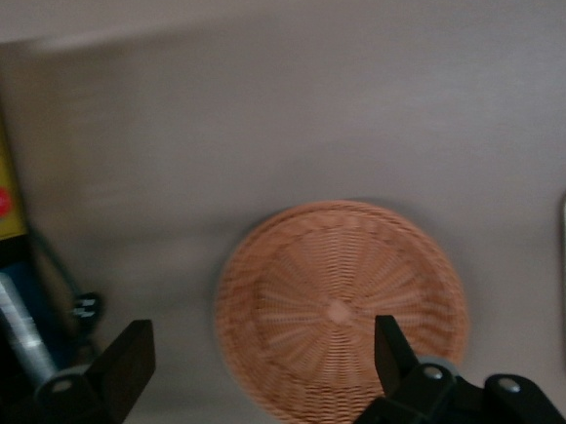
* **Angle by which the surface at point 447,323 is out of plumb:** 36°
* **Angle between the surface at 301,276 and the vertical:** 89°
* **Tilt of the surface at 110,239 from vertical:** 90°
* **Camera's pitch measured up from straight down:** 14°
